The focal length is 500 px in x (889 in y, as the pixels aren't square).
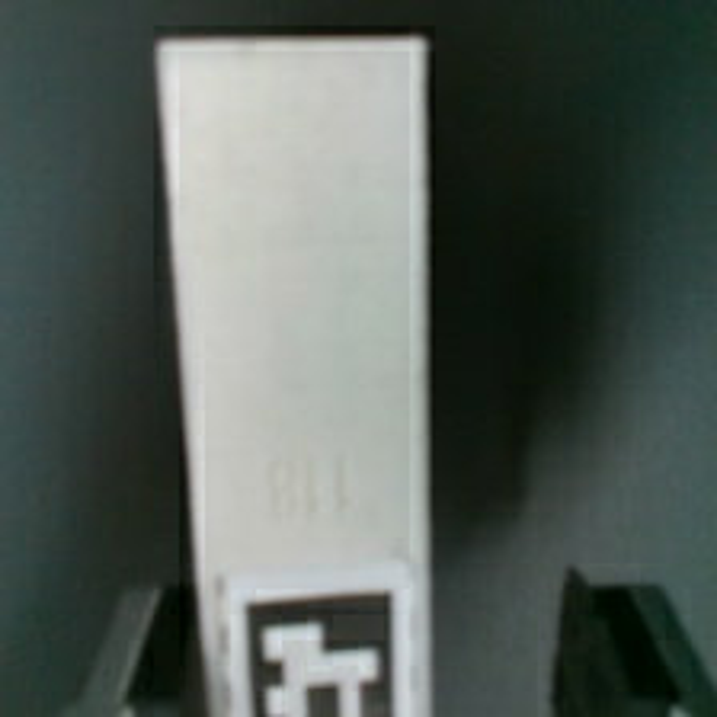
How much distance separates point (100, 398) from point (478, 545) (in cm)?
8.2

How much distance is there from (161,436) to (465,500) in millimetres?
65

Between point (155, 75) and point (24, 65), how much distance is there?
0.078ft

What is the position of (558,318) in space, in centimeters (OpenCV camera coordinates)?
(4.1, -0.4, 10.6)

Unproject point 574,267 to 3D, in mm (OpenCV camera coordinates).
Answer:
(44, -10, 105)

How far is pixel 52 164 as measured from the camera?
0.097 metres

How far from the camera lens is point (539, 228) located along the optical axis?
104 mm

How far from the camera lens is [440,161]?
10.1cm

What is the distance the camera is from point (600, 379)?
108mm

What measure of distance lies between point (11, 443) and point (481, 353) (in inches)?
3.82

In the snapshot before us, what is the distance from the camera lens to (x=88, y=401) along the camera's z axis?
10.3 centimetres

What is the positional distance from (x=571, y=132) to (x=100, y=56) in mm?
91

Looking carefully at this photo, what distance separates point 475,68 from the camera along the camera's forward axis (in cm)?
9.9

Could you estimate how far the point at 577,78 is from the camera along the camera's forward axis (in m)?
0.100

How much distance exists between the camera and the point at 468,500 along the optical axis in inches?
4.35

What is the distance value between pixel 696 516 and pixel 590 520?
0.024 m

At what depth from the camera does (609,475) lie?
0.364 feet

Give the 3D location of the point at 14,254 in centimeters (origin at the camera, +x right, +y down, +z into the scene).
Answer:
(-6.8, -1.1, 9.8)
